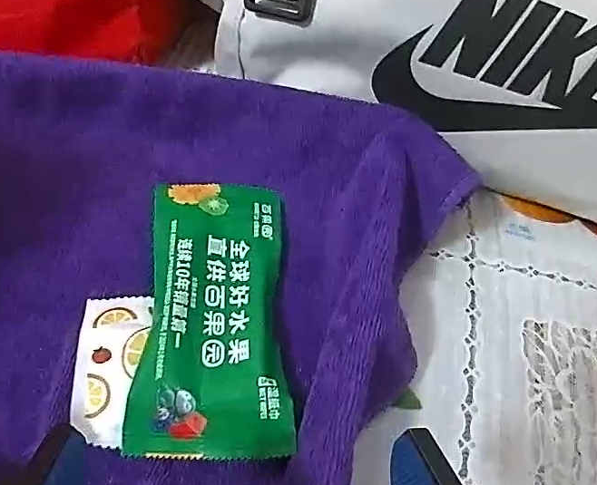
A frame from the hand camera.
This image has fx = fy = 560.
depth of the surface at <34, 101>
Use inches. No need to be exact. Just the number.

11

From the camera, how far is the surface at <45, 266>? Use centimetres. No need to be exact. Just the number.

22

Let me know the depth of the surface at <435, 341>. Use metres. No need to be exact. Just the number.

0.21

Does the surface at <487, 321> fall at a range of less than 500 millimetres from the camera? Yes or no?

Yes

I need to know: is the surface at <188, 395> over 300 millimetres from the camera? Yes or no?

No

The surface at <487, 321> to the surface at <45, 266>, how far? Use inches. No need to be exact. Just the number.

7

